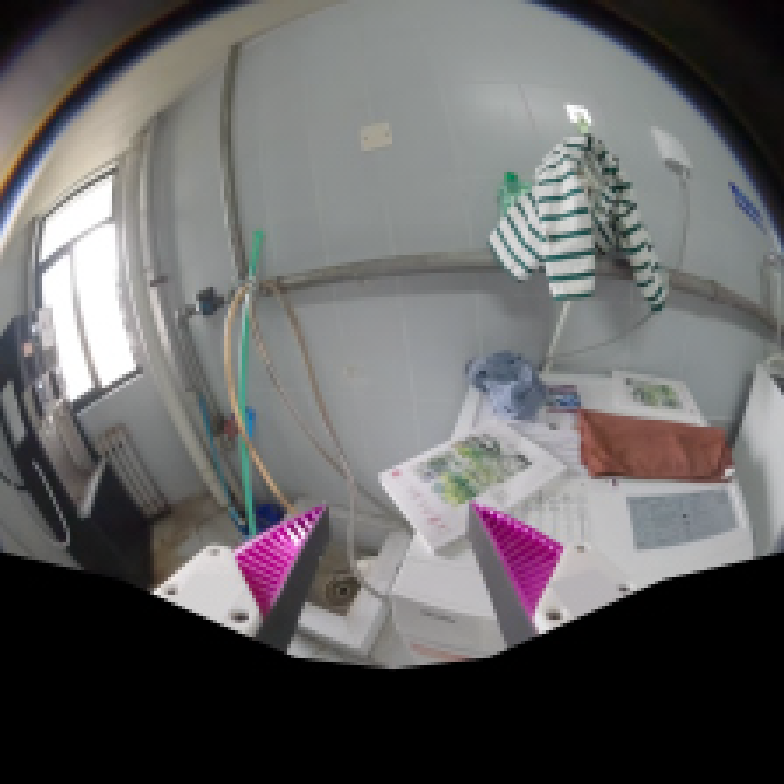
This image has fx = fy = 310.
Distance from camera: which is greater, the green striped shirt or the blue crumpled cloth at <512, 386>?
the blue crumpled cloth
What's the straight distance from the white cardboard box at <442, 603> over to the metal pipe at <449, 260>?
61.3 cm
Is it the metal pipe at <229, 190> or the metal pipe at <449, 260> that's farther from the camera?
the metal pipe at <229, 190>
